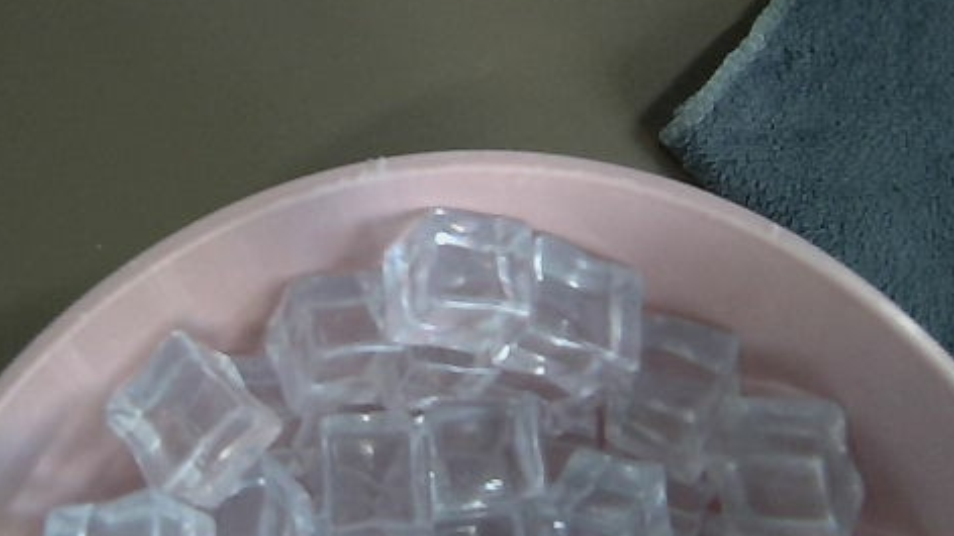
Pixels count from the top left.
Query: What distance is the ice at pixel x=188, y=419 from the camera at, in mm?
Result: 174 mm
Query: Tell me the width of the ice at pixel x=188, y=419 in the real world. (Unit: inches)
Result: 1.1 in
